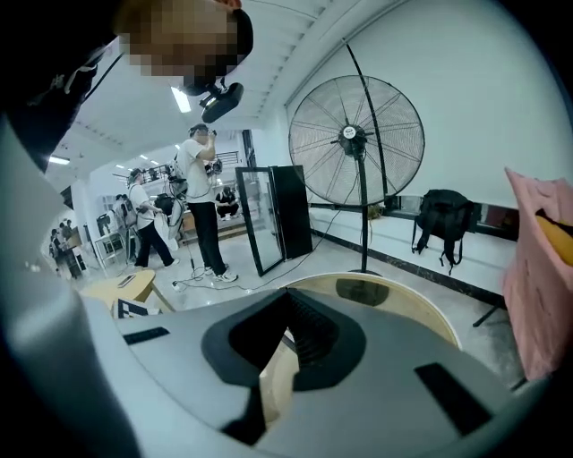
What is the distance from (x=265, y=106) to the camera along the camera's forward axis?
2.568 m

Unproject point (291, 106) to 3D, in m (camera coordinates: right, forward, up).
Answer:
(0.035, 2.205, 2.313)

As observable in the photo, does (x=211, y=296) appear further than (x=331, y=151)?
Yes

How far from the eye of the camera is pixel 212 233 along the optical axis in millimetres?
1340

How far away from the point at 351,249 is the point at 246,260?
4.383 ft

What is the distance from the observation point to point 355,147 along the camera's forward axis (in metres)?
0.660

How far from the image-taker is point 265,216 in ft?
4.414

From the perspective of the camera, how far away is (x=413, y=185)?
0.940 metres

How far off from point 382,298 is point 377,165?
0.628 m

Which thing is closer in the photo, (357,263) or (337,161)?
(337,161)

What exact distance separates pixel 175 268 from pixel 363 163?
2.646 m

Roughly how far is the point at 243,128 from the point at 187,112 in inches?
57.16

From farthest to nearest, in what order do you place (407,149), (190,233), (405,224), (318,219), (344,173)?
(190,233) → (318,219) → (405,224) → (344,173) → (407,149)

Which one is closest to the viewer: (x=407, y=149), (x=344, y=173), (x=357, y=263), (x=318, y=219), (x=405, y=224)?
(x=407, y=149)

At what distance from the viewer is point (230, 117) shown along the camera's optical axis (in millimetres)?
2806

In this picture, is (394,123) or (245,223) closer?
(394,123)

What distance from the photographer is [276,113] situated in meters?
2.366

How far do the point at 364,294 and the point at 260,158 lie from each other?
14.141ft

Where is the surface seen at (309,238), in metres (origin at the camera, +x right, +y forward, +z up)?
(0.238, 1.623, -0.190)

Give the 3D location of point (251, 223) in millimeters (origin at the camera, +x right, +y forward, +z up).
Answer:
(-345, 1194, -4)

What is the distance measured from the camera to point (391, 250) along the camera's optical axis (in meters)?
1.077

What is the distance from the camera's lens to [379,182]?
2.057 ft

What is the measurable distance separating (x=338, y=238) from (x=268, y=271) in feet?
3.248
